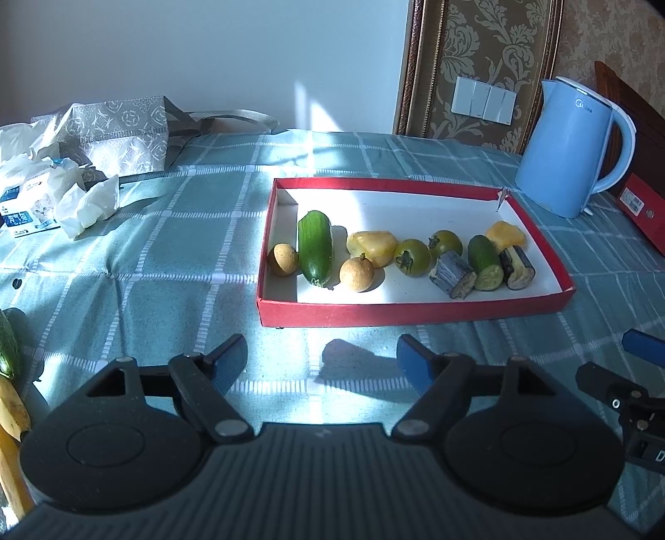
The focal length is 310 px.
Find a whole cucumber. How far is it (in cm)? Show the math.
Pixel: (315, 246)
Endpoints: (297, 249), (333, 248)
Size in the image = √((333 − 297)² + (249 − 248)²) = 36 px
True size ≈ 3.1 cm
Distance from the camera = focal length × true size / size in the image = 310 × 3.1 / 36 = 26.7 cm
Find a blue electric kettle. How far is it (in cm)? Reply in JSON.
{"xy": [570, 153], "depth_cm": 35.9}
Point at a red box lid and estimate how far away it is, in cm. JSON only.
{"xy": [415, 313], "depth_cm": 23.3}
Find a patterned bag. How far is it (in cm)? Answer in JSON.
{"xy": [121, 133], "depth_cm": 37.2}
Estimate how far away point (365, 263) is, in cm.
25.9
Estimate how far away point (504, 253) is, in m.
0.28
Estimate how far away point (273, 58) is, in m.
0.57
